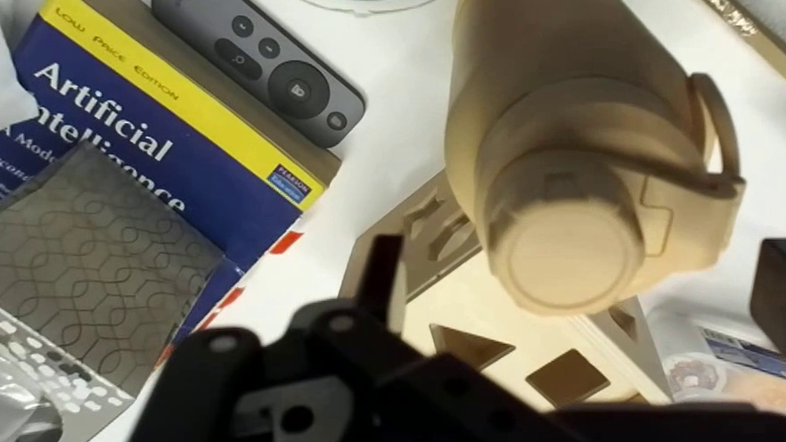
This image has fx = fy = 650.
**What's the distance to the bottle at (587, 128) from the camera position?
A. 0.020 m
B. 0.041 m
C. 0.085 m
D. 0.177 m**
D

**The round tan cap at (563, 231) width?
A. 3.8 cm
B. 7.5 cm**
A

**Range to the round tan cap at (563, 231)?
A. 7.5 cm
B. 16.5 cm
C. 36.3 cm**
B

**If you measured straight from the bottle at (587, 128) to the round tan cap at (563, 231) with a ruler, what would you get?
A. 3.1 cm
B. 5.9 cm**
A

